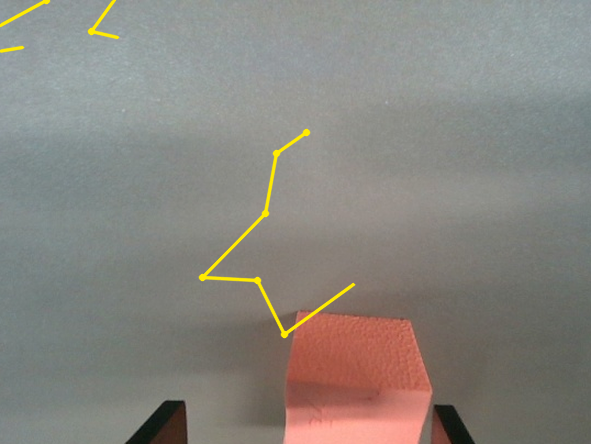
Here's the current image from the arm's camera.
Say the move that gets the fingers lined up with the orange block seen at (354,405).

right: 1.7 centimetres / up: 0.8 centimetres

